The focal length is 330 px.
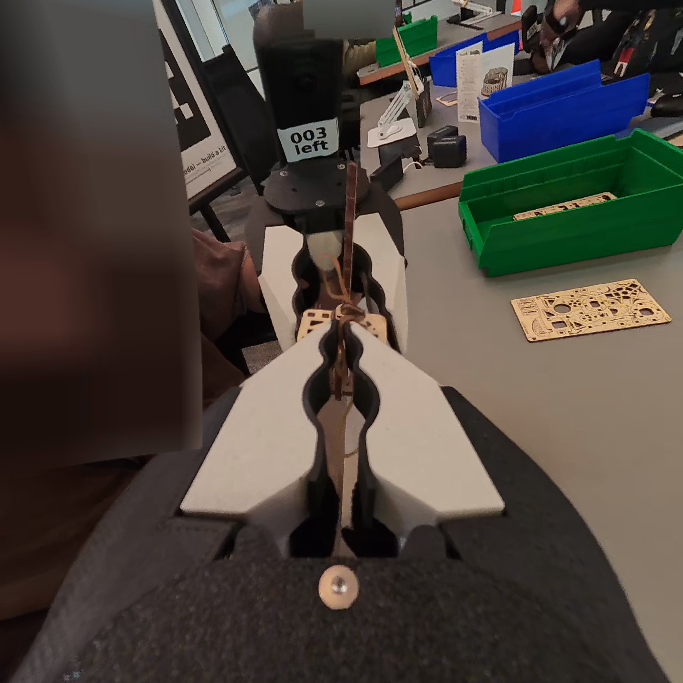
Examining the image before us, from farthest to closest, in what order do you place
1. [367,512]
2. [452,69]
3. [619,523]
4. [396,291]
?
[452,69], [619,523], [396,291], [367,512]

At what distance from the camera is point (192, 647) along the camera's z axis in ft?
0.137

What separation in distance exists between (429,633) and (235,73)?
1.712 m

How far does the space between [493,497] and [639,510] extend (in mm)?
355

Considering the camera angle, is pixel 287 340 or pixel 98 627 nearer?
pixel 98 627

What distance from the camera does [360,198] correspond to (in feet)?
0.733

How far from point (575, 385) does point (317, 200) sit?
37.2cm

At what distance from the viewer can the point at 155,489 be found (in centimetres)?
6.7

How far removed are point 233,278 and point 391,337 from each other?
35.9 cm

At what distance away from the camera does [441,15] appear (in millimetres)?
3536

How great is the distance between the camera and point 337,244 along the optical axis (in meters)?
0.237

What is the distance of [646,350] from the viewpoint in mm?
400

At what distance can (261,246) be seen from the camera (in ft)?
0.679

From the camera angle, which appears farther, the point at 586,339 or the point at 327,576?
the point at 586,339

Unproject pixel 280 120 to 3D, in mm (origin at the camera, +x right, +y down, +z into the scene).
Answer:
(-38, -134, 211)

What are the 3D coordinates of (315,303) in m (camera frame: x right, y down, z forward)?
(-0.020, -0.028, 0.260)

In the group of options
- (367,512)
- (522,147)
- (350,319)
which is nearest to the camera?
(367,512)

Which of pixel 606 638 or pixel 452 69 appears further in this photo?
pixel 452 69

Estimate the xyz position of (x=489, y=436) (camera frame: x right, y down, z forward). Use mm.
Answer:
(35, 23, 78)

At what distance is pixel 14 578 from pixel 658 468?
22.04 inches

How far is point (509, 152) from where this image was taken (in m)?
0.791

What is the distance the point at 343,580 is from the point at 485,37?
6.840 ft

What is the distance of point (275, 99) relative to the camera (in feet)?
0.649
